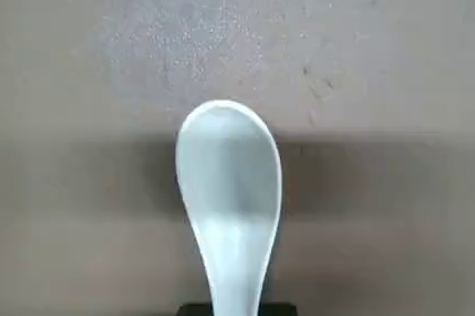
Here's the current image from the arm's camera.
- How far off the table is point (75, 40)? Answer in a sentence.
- It's 0.0 in up.
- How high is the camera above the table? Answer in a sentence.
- It's 6.2 in up.
